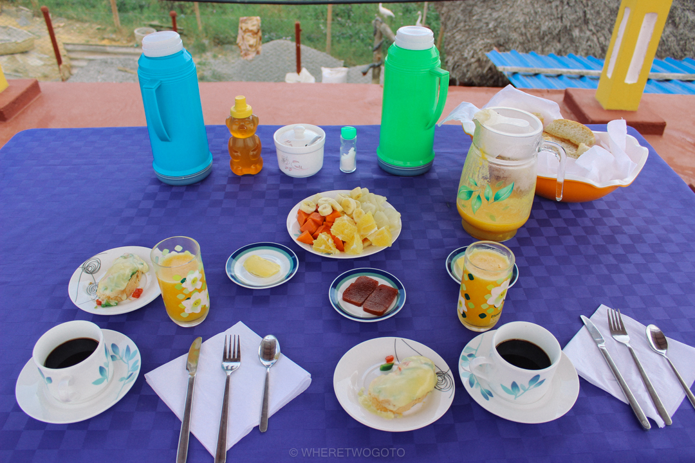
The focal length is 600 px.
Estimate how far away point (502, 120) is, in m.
0.907
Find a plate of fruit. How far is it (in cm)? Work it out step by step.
Pixel: (344, 223)
Opposite edges: (287, 224), (399, 223)
Span in pixels = √((399 − 287)² + (224 − 223)²) = 112 px
True span ≈ 18.0 cm
Depth = focal length × true span ÷ span in pixels = 600 × 18.0 ÷ 112 = 96.4 cm
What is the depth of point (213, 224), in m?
1.012
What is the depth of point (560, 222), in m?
1.032
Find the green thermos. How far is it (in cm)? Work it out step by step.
Pixel: (411, 102)
Opposite edges: (405, 174), (418, 26)
Span in pixels = √((418 − 405)² + (174 − 26)²) = 149 px
True span ≈ 26.5 cm
Depth = focal length × true span ÷ span in pixels = 600 × 26.5 ÷ 149 = 106.7 cm
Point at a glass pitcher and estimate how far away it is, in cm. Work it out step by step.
Pixel: (503, 173)
Opposite edges: (484, 238), (520, 110)
Span in pixels = √((520 − 484)² + (238 − 110)²) = 133 px
True span ≈ 20.2 cm
Depth = focal length × true span ÷ span in pixels = 600 × 20.2 ÷ 133 = 91.1 cm
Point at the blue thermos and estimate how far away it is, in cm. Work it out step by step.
Pixel: (174, 110)
Opposite edges: (158, 32), (186, 183)
Span in pixels = √((186 − 158)² + (183 − 32)²) = 154 px
True span ≈ 26.4 cm
Depth = focal length × true span ÷ span in pixels = 600 × 26.4 ÷ 154 = 102.9 cm
